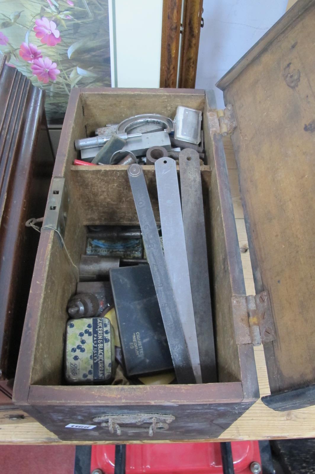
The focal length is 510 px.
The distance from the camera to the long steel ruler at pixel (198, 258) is 0.617 m.
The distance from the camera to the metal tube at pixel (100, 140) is 0.676 m.
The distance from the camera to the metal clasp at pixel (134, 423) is 0.532 m.
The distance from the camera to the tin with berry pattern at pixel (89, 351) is 0.593 m.
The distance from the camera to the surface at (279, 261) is 0.531 m.
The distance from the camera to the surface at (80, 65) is 0.769 m.
